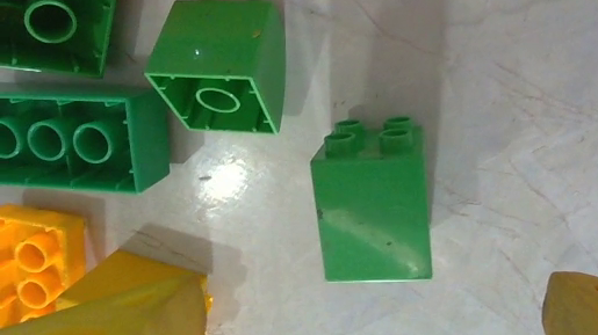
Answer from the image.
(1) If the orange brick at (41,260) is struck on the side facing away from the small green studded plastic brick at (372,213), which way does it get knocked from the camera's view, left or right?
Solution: right
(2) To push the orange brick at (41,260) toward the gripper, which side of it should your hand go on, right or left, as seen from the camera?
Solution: left
